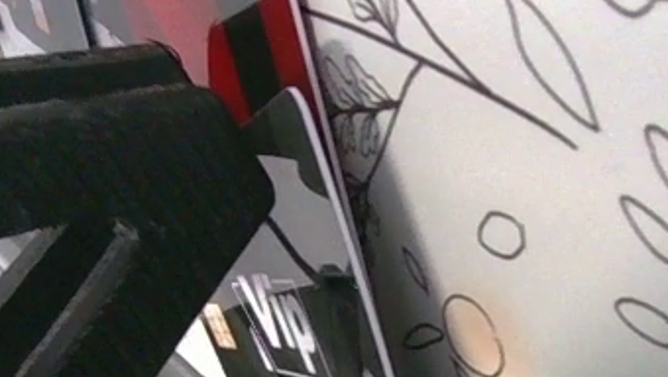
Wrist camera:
How far away from the viewer does point 452,254 sit?
a. 17.2 centimeters b. 7.8 centimeters c. 3.6 centimeters
b.
Find the depth of point 386,260.
a. 18.2 centimeters b. 9.0 centimeters
b.
Estimate the distance from the camera to point 99,197.
a. 8.2 centimeters b. 3.9 centimeters c. 5.6 centimeters
a.
Estimate the camera's range to point 226,44.
a. 16.7 centimeters b. 3.9 centimeters c. 10.3 centimeters d. 6.4 centimeters
c.
Quick sanity check: point 527,216 more than 16 centimeters out from the camera?
a. No b. Yes
a.
Estimate how far from the lens point 154,136 is.
a. 8.4 centimeters b. 13.6 centimeters
a.
